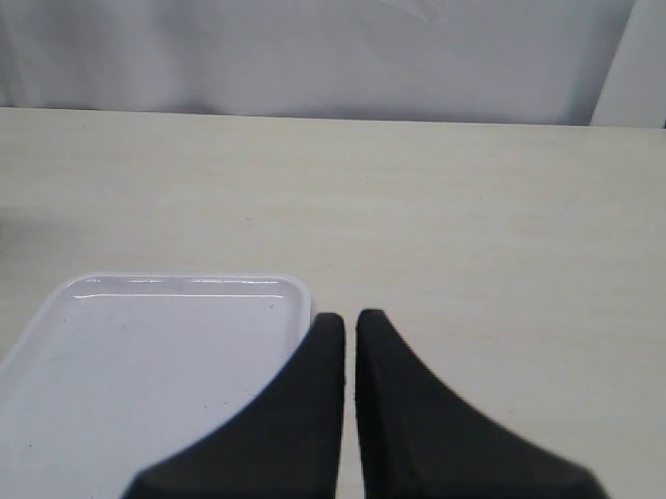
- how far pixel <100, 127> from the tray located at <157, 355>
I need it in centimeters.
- 42.8 cm
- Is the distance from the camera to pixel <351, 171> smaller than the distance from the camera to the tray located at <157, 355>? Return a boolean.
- false
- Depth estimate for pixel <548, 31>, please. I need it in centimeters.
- 65.0 cm
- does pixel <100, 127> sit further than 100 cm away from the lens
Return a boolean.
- false
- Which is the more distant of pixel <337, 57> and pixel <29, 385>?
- pixel <337, 57>
